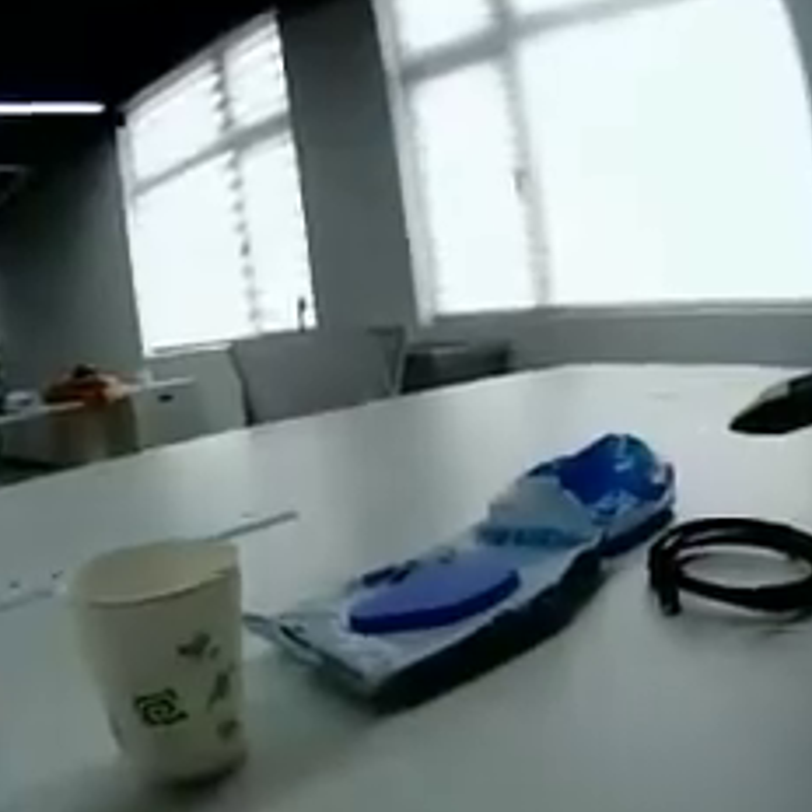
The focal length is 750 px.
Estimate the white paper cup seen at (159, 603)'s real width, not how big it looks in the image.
5.3 cm
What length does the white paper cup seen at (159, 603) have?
9.1 cm
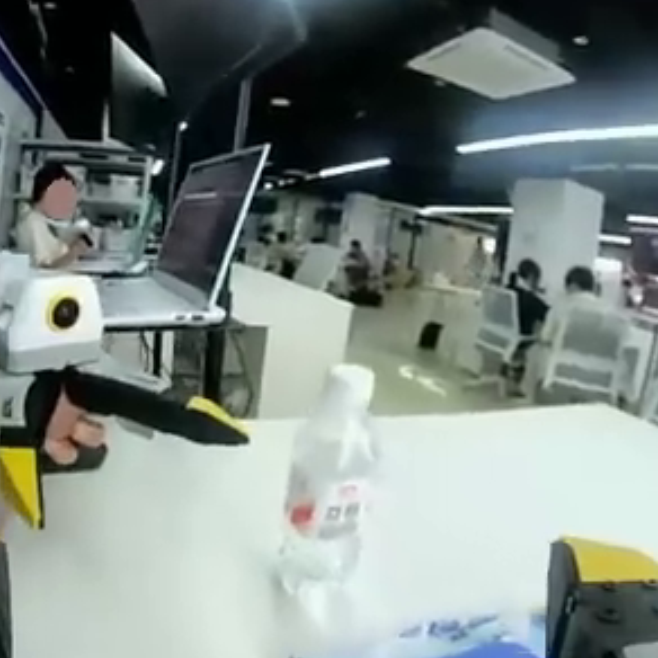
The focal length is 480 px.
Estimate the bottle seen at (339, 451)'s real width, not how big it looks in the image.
5.5 cm
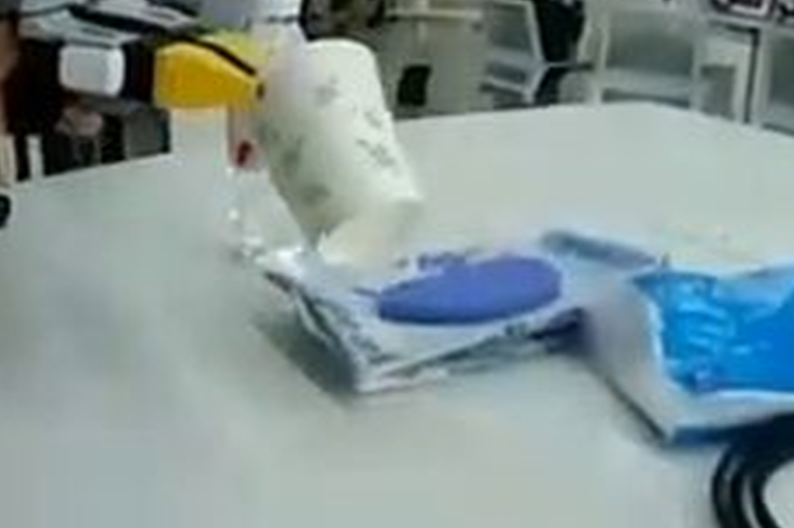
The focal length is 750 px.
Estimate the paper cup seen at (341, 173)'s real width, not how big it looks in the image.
5.9 cm
